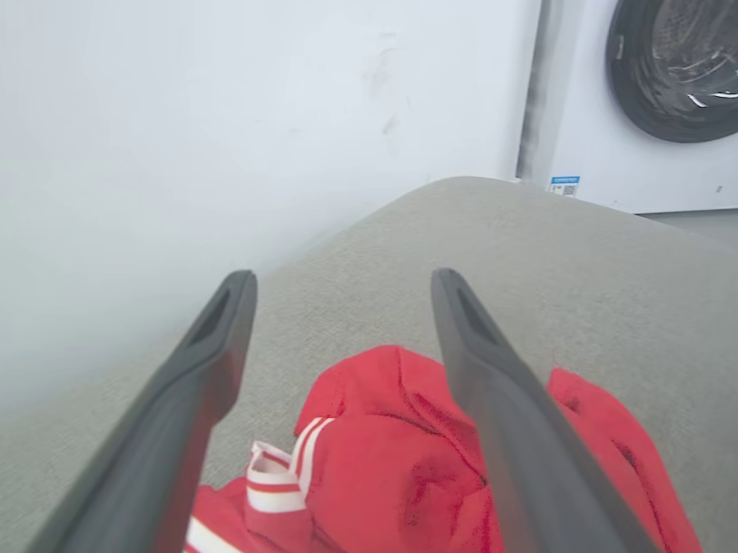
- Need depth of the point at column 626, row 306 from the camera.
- 387 mm
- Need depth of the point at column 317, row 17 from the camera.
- 563 mm
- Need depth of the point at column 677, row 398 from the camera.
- 310 mm
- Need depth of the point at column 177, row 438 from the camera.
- 67 mm
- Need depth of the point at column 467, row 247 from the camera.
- 462 mm
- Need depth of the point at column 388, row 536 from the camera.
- 184 mm
